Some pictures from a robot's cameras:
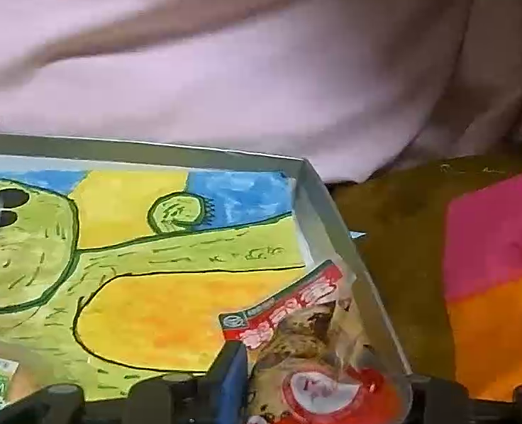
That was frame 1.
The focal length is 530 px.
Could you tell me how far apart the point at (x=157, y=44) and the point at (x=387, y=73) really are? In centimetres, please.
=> approximately 16 cm
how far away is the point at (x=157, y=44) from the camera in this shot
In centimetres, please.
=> approximately 33 cm
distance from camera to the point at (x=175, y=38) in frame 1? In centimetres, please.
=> approximately 34 cm
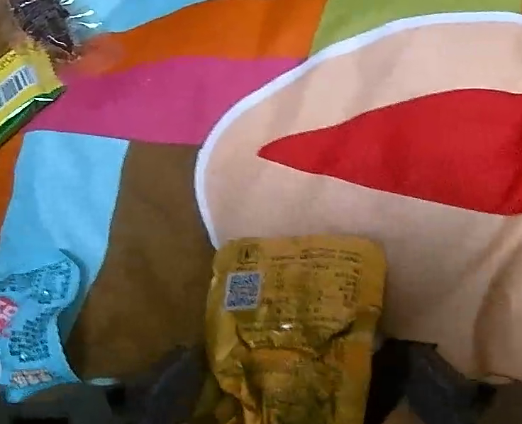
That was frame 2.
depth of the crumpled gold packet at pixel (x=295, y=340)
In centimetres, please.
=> approximately 14 cm
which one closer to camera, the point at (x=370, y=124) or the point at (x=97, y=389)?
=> the point at (x=97, y=389)
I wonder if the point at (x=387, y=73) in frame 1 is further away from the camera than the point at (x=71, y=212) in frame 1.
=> yes
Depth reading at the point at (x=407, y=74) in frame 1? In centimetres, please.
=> approximately 36 cm
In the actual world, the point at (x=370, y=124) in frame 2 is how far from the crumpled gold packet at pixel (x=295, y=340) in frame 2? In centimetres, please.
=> approximately 8 cm
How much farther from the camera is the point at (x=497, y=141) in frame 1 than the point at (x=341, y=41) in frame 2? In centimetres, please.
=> 15 cm
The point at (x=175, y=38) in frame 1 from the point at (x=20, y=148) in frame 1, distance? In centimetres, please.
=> approximately 13 cm
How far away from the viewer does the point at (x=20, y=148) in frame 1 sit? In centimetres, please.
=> approximately 32 cm
